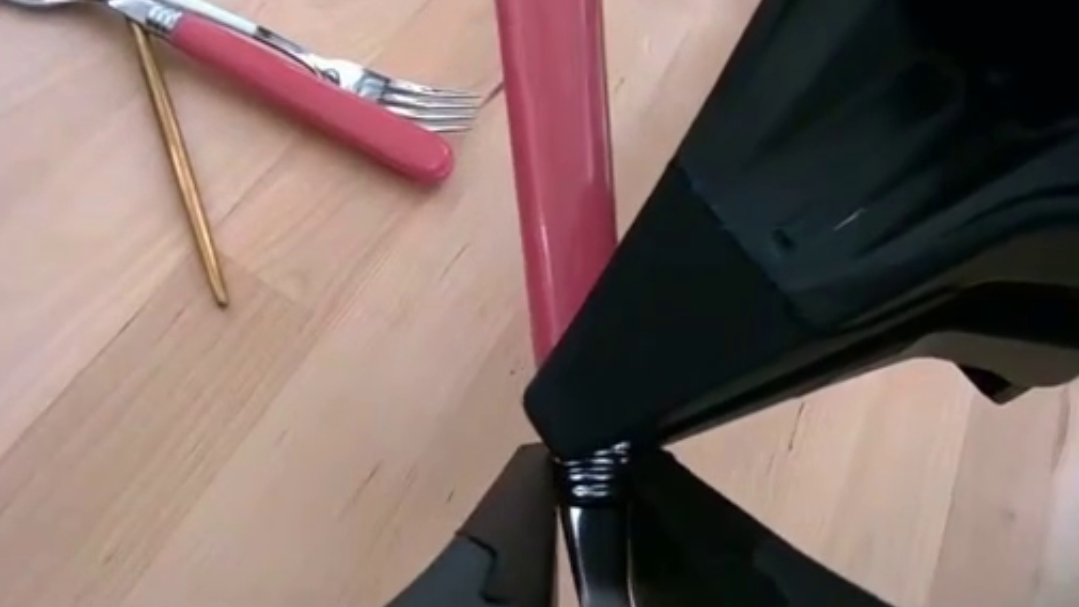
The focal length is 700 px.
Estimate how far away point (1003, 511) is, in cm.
28.1
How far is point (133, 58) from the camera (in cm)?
22.4
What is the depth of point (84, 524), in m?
0.179
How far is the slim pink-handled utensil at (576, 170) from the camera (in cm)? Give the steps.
Actual span ≈ 1.4 cm
Endpoints: (516, 177), (610, 167)
Span in pixels = √((610 − 516)² + (177 − 167)²) = 95 px
Depth = focal length × actual span ÷ span in pixels = 700 × 1.4 ÷ 95 = 10.3 cm
